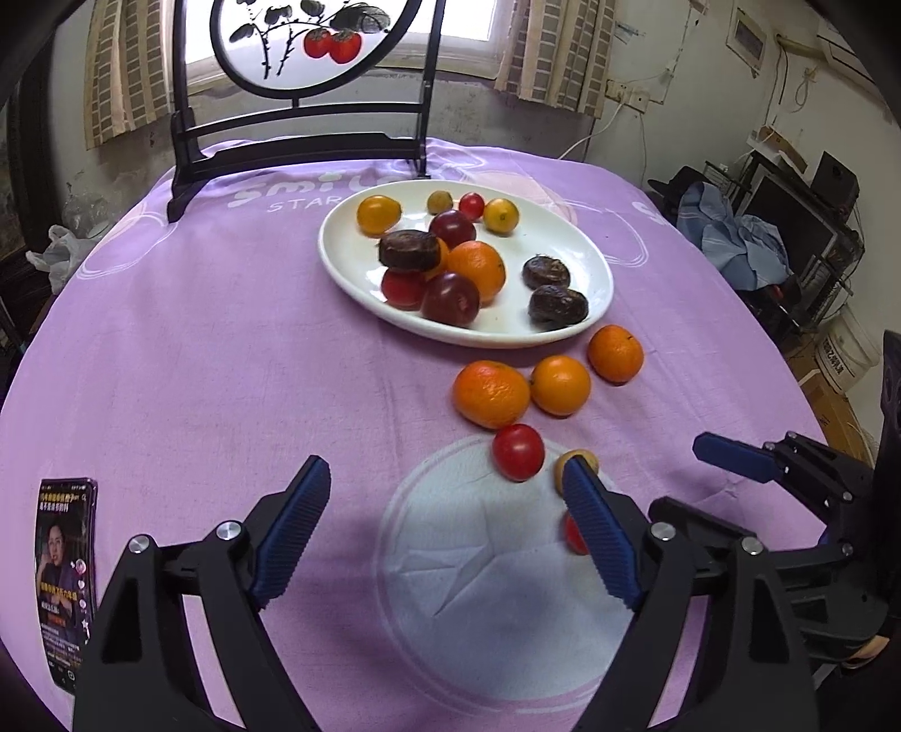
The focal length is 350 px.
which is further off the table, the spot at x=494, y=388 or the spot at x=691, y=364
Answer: spot at x=494, y=388
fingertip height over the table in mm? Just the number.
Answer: 52
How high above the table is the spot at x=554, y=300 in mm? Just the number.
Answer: 39
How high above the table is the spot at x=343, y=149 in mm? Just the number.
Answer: 32
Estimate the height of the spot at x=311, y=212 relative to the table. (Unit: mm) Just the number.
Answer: 0
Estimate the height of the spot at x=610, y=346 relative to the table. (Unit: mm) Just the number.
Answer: 24
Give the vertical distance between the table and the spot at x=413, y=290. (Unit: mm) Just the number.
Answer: 28
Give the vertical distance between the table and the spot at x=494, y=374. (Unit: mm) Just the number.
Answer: 31
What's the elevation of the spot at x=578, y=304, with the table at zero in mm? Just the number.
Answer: 41
